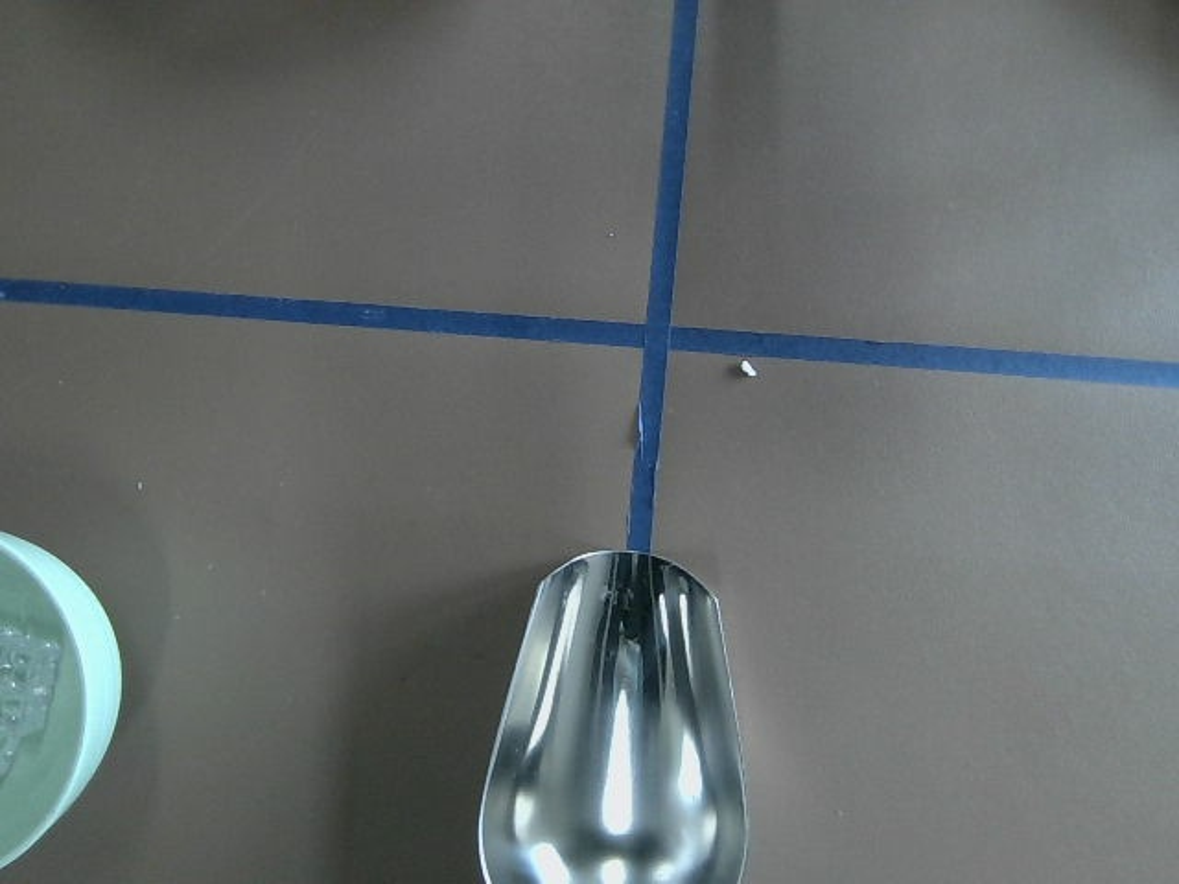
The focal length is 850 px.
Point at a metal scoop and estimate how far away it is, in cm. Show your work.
Location: (616, 787)
Endpoints: (501, 718), (735, 718)
Apparent size = 735 - 501 = 234 px
Actual size: about 9.2 cm
Depth = focal length * actual size / apparent size = 850 * 9.2 / 234 = 33.4 cm
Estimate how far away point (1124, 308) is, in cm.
34.5
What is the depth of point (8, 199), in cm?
37.6
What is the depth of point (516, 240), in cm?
36.2
